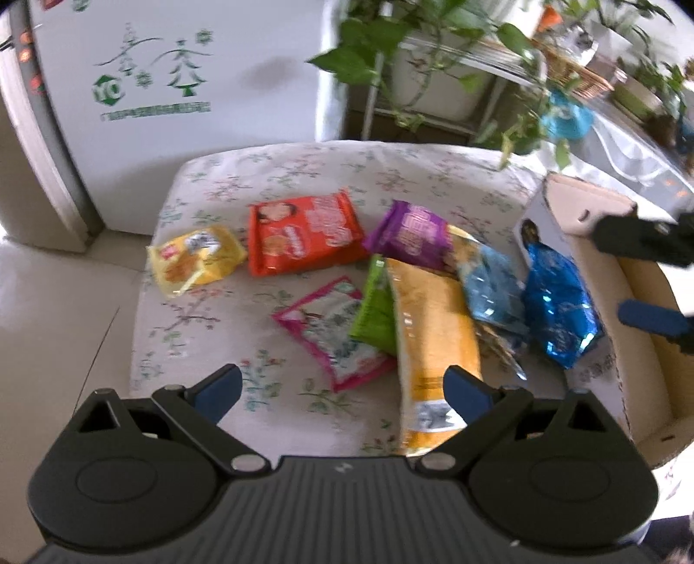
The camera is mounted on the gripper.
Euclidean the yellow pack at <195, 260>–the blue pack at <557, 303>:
28.4 cm
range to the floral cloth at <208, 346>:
22.7 cm
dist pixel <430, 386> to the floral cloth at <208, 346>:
16.1 cm
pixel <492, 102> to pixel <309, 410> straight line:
63.4 cm
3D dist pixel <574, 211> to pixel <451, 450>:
36.1 cm
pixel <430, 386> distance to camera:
17.6 cm
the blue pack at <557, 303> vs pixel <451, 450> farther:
the blue pack at <557, 303>
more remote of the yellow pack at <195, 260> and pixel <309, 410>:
the yellow pack at <195, 260>
